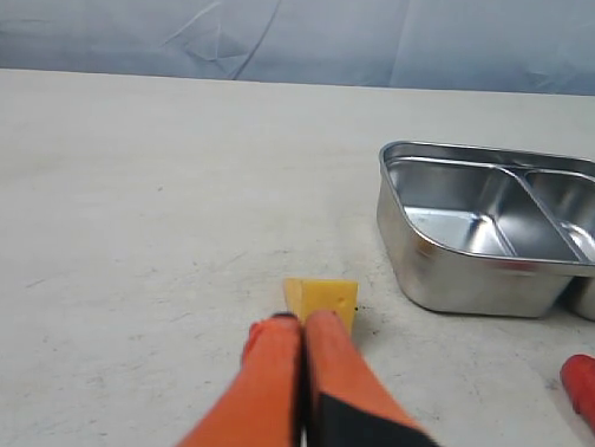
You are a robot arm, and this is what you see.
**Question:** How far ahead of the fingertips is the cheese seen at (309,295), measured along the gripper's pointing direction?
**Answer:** Around 0.196 meters to go.

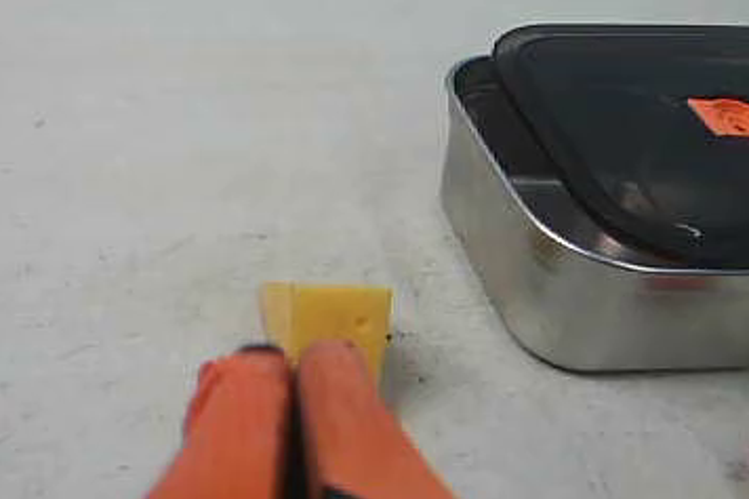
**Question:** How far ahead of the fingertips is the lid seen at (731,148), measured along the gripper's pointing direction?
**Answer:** Around 0.276 meters to go.

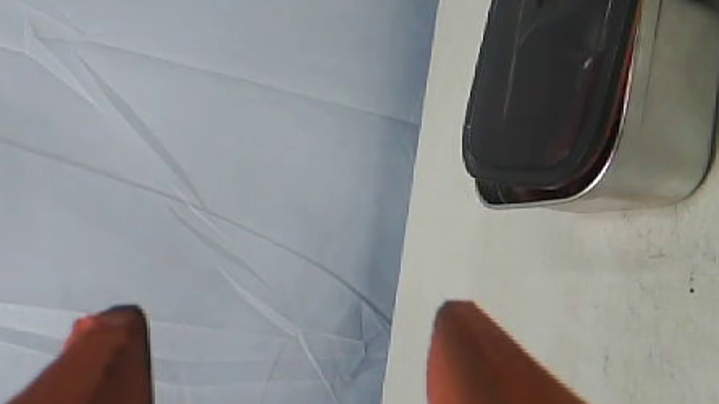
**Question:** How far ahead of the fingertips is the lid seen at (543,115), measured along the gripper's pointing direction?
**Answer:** Around 0.311 meters to go.

